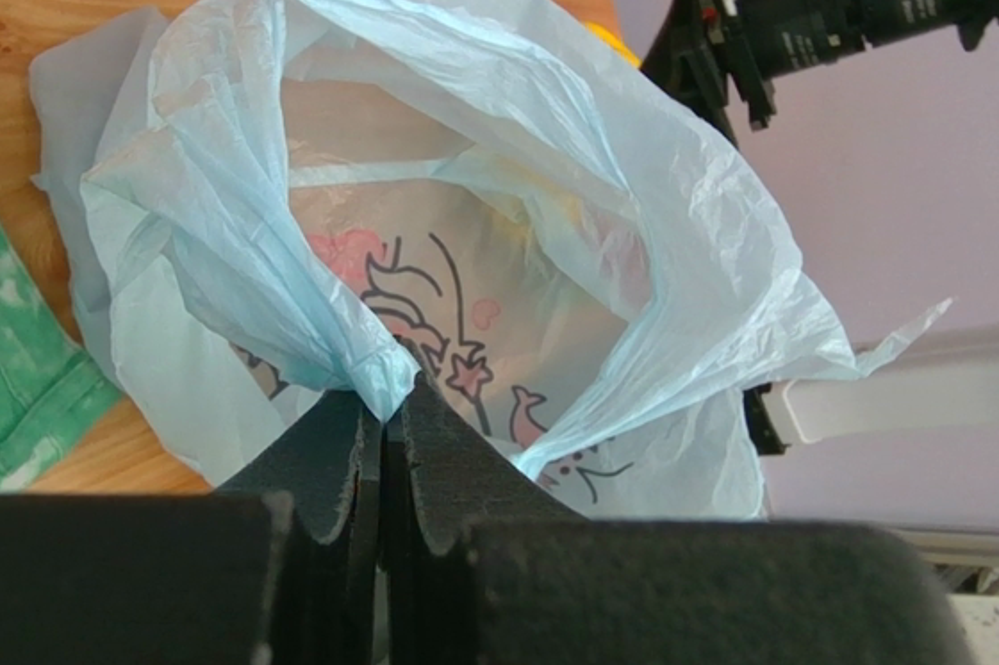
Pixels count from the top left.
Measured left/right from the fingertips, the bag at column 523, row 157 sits 3.2 centimetres to the right.
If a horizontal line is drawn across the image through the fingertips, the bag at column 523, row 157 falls above it.
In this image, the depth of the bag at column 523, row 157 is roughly 18.0 centimetres.
